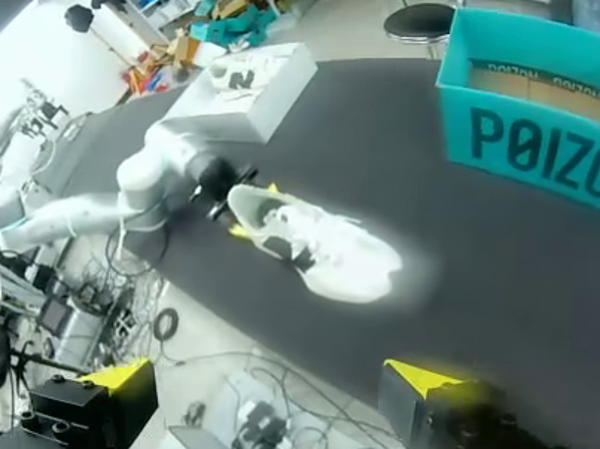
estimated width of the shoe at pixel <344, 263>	4 in
